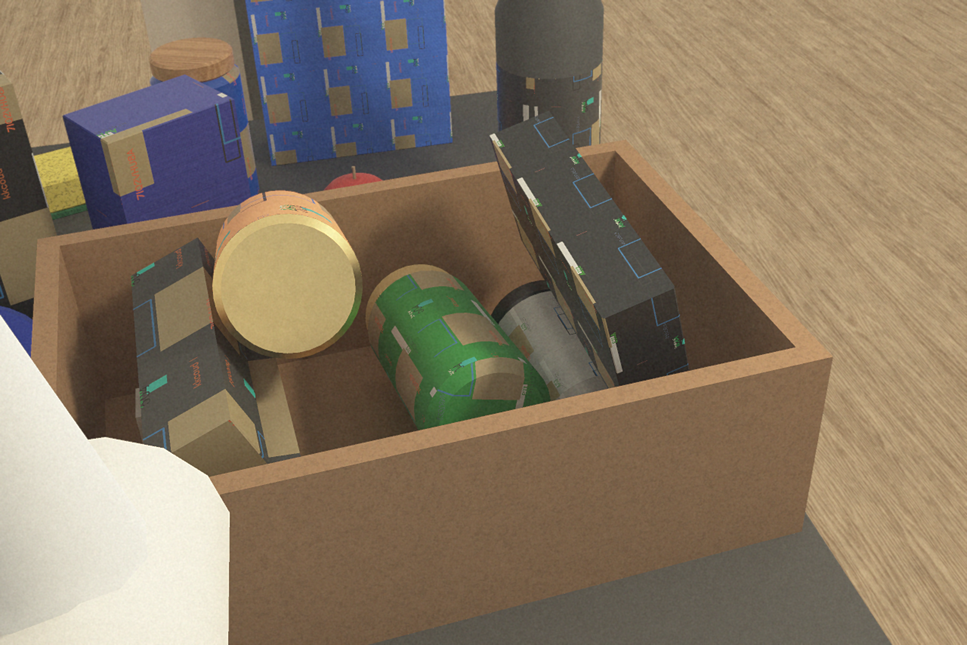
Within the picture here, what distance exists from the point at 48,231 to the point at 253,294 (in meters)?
0.260

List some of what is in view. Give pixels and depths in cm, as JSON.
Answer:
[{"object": "box", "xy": [193, 368], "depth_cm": 55.2}, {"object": "jar", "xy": [446, 350], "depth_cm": 60.1}]

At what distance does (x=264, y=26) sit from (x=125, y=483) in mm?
672

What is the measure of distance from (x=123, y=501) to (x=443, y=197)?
0.434m

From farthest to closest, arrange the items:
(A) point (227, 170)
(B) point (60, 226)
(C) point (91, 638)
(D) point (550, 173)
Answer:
(B) point (60, 226) > (A) point (227, 170) > (D) point (550, 173) > (C) point (91, 638)

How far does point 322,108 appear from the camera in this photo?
984 millimetres

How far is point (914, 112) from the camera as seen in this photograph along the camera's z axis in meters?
2.807

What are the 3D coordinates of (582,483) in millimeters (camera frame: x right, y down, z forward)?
(48, 79, 544)

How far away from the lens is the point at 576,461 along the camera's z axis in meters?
0.534

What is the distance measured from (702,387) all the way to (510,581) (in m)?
0.141

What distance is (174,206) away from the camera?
73.6 centimetres

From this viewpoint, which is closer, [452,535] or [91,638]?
[91,638]

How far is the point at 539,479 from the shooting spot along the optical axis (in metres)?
0.533

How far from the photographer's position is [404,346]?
0.632 meters

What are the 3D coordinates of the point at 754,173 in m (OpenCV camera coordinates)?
(0.624, -0.344, 2.572)

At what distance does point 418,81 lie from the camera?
0.990 meters

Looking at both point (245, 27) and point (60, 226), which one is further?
point (245, 27)

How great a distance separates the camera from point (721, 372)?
53.9 centimetres
